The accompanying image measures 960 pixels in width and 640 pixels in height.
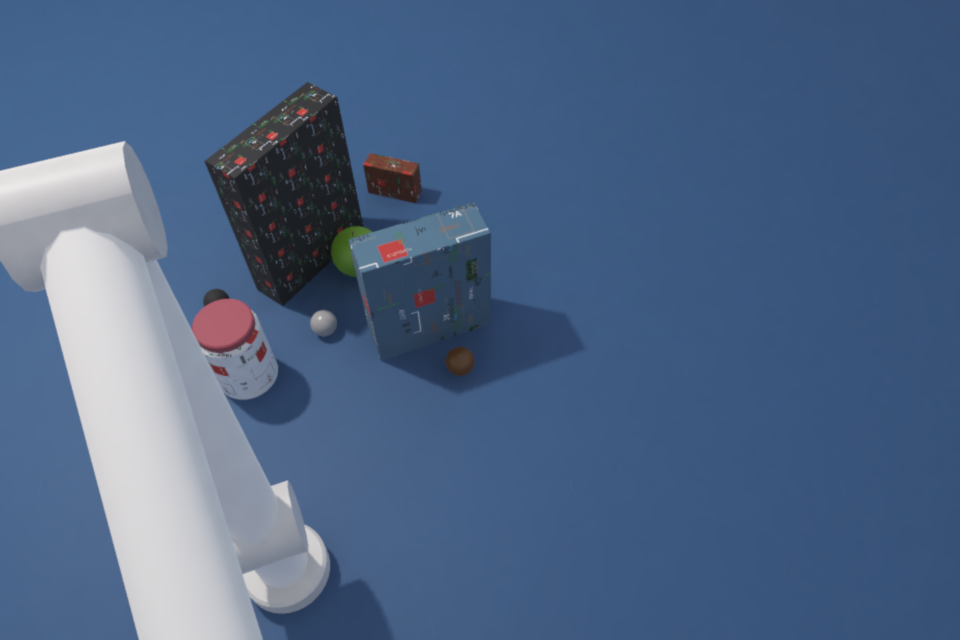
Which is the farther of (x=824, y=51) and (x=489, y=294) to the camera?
(x=824, y=51)

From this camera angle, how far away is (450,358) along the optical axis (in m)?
1.12

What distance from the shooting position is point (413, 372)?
3.783ft

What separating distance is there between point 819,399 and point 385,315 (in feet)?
2.08

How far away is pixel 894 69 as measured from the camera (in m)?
1.54

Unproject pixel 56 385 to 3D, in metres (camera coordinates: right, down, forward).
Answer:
(-0.628, 0.097, 1.148)

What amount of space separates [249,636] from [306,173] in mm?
788

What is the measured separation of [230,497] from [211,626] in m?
0.34

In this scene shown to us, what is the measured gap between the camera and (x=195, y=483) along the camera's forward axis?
0.46m

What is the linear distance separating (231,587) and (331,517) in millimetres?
597

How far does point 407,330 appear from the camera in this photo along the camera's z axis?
112.9cm

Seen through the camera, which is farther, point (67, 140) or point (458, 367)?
point (67, 140)

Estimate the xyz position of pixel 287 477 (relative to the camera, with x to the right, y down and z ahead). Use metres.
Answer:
(-0.263, 0.215, 1.060)

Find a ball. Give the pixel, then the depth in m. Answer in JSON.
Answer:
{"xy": [460, 361], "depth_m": 1.116}

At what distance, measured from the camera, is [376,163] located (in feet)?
4.30

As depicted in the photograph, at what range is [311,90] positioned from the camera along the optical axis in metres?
1.09

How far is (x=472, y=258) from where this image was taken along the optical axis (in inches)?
41.51

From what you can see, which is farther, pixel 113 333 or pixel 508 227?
pixel 508 227
